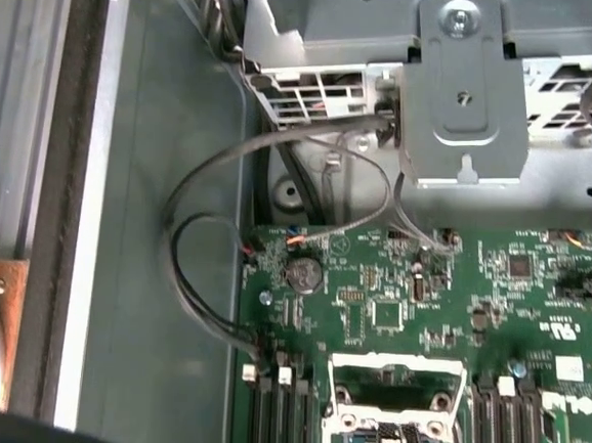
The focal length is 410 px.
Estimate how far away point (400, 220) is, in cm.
23.4
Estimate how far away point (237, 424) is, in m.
0.217
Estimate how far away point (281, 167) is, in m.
0.259
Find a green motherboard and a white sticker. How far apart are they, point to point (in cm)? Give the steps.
Green motherboard: at (532, 307), depth ≈ 21.3 cm
White sticker: at (568, 365), depth ≈ 20.7 cm
Offset across the image ≈ 3.3 cm
Depth offset = 21.3 - 20.7 = 0.6 cm
Straight-line distance = √(offset across the image² + depth offset²) = √(3.3² + 0.6²) = 3.4 cm
